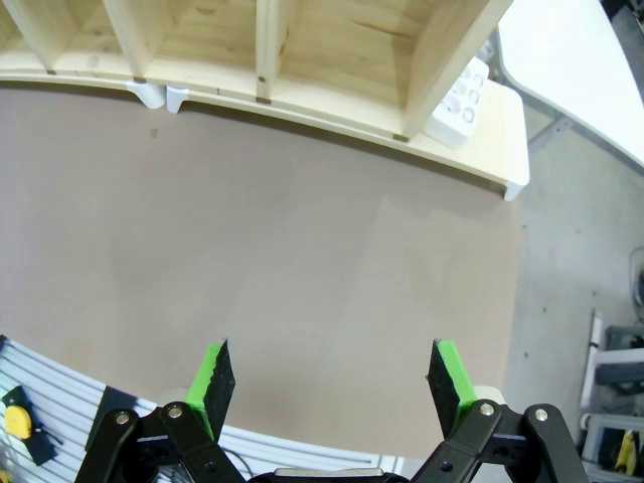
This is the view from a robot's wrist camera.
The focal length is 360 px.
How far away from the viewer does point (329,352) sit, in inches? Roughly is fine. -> Approx. 18 inches.
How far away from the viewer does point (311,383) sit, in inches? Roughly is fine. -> Approx. 17 inches.
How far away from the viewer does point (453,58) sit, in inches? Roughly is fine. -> Approx. 12 inches.
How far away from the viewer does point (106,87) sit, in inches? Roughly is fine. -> Approx. 18 inches.
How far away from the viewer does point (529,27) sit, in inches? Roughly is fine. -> Approx. 28 inches.
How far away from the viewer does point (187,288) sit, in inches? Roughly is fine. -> Approx. 17 inches.
